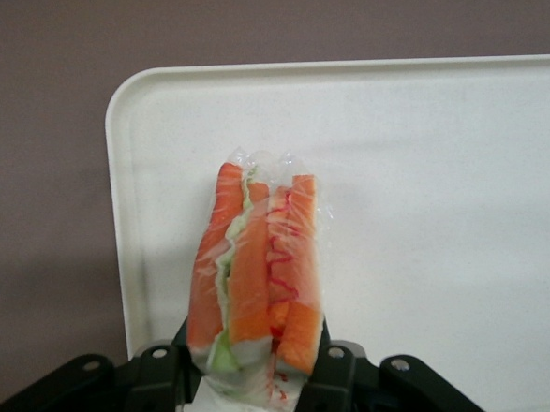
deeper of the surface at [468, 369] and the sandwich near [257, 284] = surface at [468, 369]
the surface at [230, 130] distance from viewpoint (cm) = 23.1
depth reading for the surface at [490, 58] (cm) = 24.1
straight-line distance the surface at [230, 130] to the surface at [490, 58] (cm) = 18.2
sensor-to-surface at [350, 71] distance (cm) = 23.7
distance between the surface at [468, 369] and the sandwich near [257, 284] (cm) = 21.8
